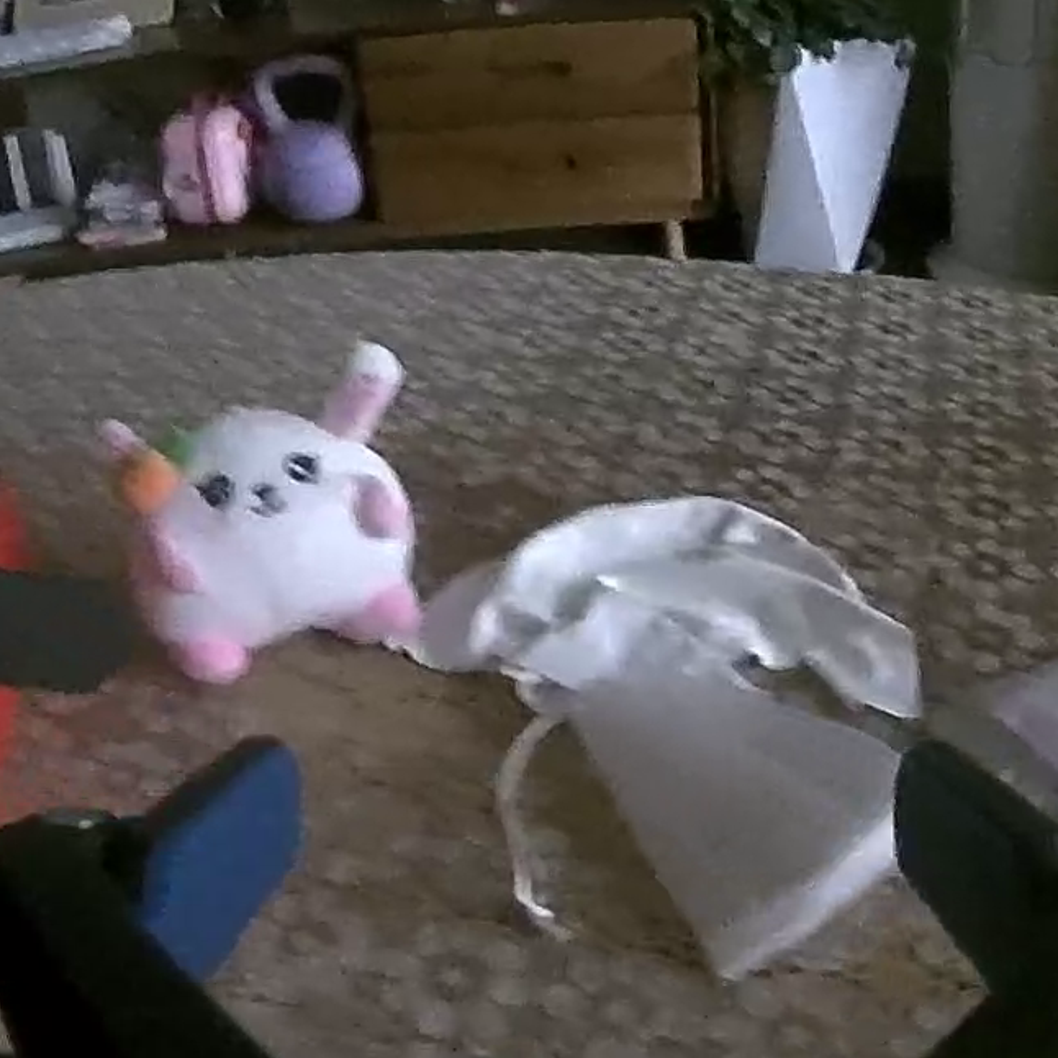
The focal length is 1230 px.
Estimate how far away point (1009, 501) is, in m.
0.52
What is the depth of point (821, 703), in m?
0.42
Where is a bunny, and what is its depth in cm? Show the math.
Pixel: (269, 521)
Edges: (134, 553), (400, 487)
Span in pixels = sqrt((400 - 134)^2 + (553 - 487)^2) = 274 px
Physical span: about 10.0 cm
Distance = focal length * physical span / span in pixels = 1230 * 10.0 / 274 = 44.9 cm
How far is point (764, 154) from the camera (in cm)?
178.6
